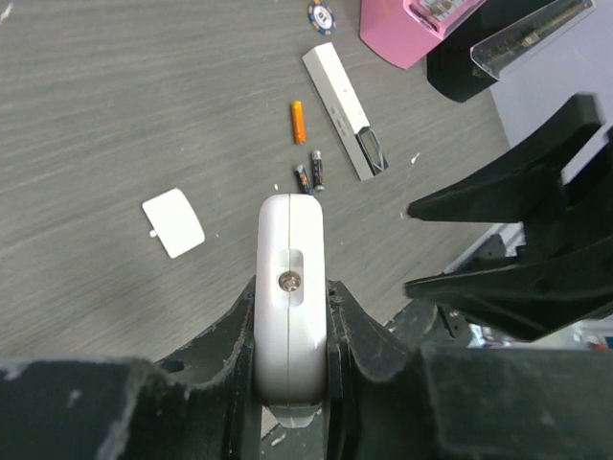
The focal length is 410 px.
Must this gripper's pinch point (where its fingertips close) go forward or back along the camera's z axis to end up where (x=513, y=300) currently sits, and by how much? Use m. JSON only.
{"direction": "forward", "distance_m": 0.074}

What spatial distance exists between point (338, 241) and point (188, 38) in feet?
0.796

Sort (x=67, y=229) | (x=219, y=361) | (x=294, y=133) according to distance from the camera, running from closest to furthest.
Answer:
(x=219, y=361), (x=67, y=229), (x=294, y=133)

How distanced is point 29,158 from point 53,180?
0.066 feet

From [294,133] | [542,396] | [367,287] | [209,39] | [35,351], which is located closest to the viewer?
[542,396]

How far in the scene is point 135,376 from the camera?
39mm

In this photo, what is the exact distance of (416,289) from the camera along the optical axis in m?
0.245

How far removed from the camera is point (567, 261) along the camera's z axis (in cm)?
18.9

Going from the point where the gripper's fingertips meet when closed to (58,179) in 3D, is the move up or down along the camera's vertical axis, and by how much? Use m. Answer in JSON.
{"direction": "up", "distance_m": 0.054}

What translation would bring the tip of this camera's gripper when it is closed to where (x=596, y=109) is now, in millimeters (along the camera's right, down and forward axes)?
(147, -78, 54)

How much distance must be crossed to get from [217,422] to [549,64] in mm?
806

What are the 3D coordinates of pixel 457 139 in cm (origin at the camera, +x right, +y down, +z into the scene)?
(22.9, -13.7, 62.7)

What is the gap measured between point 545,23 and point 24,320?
0.627 metres

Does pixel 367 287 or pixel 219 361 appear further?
pixel 367 287

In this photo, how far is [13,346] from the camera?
25.8cm

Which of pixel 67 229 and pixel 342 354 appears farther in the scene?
pixel 67 229

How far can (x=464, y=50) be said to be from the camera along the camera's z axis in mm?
562

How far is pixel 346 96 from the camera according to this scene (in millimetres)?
450

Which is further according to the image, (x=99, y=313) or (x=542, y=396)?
(x=99, y=313)

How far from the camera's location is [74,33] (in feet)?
1.016

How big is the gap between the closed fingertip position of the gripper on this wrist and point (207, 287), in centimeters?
21.2

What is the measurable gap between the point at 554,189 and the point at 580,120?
0.050m

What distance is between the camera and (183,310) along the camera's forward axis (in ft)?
1.078

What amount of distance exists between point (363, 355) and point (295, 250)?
3.5 cm

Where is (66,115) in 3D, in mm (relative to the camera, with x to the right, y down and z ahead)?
(-174, -83, 298)

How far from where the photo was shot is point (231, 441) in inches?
2.87

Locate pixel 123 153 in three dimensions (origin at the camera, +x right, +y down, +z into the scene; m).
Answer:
(-0.142, -0.059, 0.319)
